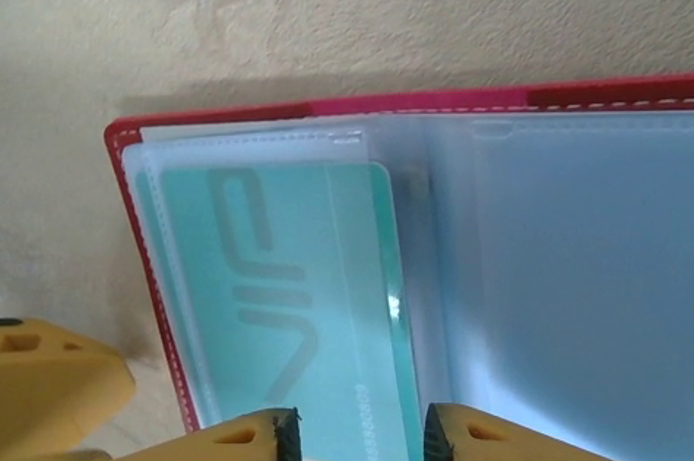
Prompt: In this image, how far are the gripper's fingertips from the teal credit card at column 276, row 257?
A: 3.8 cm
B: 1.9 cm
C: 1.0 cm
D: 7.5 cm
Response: A

